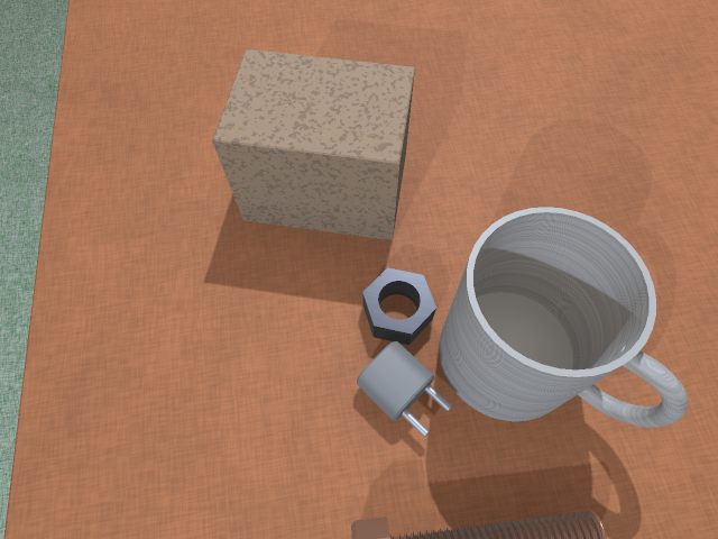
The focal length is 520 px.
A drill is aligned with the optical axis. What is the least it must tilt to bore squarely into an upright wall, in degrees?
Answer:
63°
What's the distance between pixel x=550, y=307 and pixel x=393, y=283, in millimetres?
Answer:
97 millimeters
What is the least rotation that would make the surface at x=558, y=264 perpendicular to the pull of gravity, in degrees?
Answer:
90°
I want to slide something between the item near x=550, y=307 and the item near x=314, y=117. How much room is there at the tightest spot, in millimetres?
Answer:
61 millimeters
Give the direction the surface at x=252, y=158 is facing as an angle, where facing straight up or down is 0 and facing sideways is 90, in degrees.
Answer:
90°
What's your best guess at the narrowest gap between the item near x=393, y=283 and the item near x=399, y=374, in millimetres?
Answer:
4 millimeters
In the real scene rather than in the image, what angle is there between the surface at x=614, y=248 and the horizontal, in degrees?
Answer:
90°
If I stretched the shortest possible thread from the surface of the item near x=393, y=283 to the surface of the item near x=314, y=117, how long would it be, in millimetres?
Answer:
30 millimeters
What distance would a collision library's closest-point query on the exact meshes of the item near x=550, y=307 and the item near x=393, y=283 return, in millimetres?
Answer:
7 millimeters
